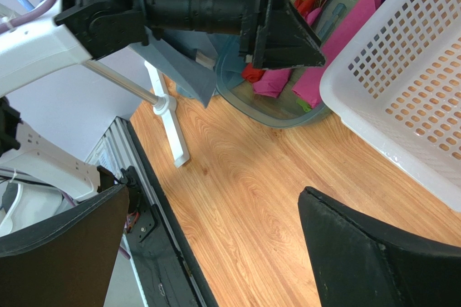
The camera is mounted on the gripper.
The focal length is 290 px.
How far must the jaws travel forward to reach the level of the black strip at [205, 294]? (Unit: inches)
Projected onto the approach axis, the distance from the fingertips to the black strip at [205, 294] comes to 2.5 in.
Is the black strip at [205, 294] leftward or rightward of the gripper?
Compared with the jaws, the black strip at [205, 294] is off to the left.
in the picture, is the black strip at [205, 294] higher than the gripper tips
No.
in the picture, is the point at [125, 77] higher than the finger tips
Yes.
